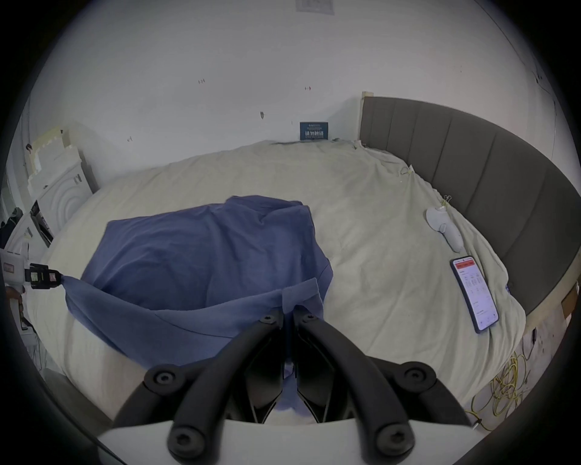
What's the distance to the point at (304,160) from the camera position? Around 605 millimeters.
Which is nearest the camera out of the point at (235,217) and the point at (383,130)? The nearer one is the point at (235,217).
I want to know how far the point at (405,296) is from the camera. Its depth is about 221 millimeters.
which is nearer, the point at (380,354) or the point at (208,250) Pretty sure it's the point at (380,354).
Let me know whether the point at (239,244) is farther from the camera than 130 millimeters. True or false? true
